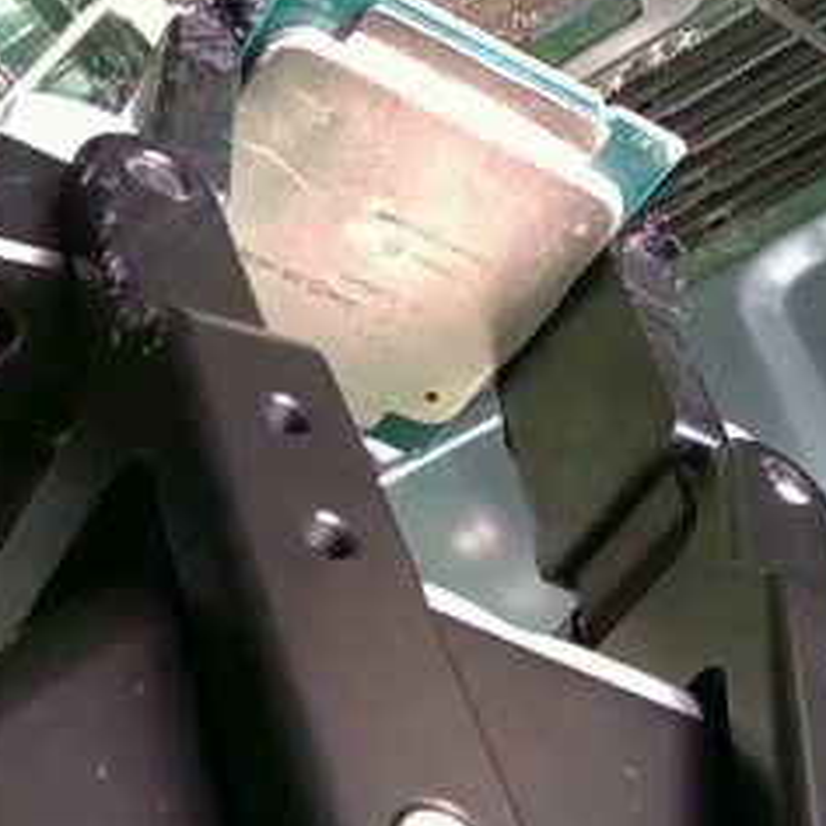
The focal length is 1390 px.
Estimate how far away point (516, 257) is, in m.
0.147
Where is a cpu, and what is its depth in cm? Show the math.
Location: (425, 222)
Edge pixels: (234, 120), (558, 301)
Size in pixels = √((558 - 234)² + (301 - 120)²) = 371 px
Real size ≈ 4.0 cm
Distance = focal length × real size / size in pixels = 1390 × 4.0 / 371 = 15.0 cm
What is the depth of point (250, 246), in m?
0.149
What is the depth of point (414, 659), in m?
0.074
